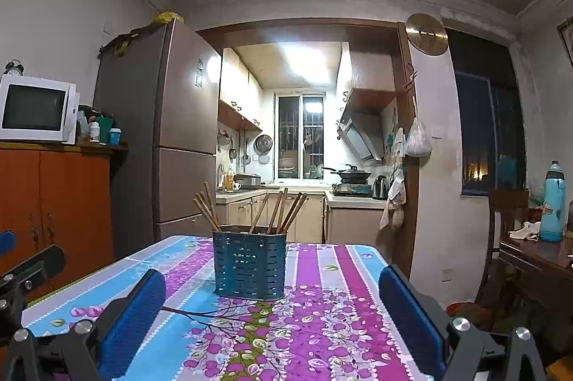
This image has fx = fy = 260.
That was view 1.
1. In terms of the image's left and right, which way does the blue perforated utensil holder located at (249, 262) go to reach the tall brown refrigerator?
left
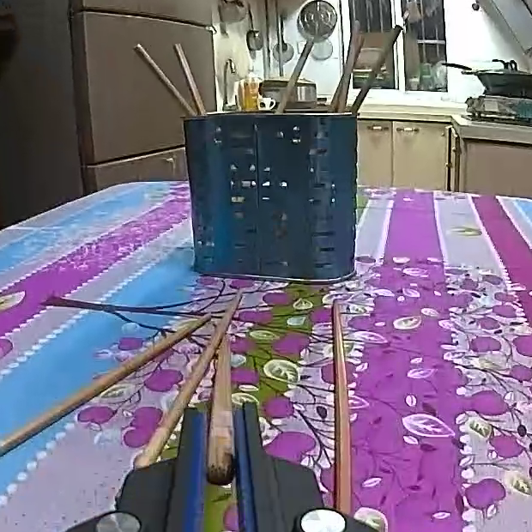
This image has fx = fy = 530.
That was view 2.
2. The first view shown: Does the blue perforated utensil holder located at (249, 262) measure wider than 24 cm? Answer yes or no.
no
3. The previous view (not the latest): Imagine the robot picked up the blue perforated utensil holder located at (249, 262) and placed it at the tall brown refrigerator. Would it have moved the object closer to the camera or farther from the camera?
farther
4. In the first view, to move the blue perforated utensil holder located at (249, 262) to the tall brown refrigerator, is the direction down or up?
up
